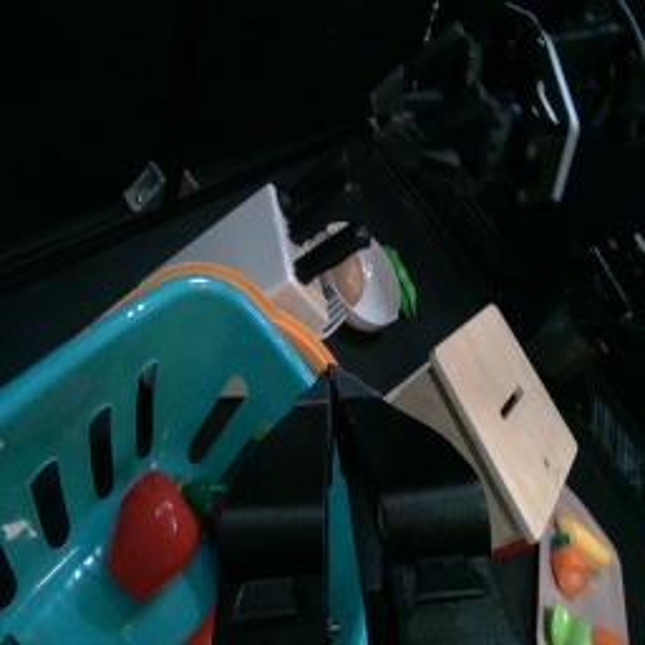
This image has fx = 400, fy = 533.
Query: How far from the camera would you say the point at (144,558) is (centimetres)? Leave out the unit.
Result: 23.4
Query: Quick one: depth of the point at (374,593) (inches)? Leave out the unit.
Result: 4.0
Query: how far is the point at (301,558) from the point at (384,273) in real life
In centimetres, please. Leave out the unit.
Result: 47.7
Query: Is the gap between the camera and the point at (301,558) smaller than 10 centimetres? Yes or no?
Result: Yes
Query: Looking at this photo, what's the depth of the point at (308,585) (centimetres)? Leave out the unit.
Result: 7.0
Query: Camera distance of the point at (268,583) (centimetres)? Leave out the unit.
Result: 6.9
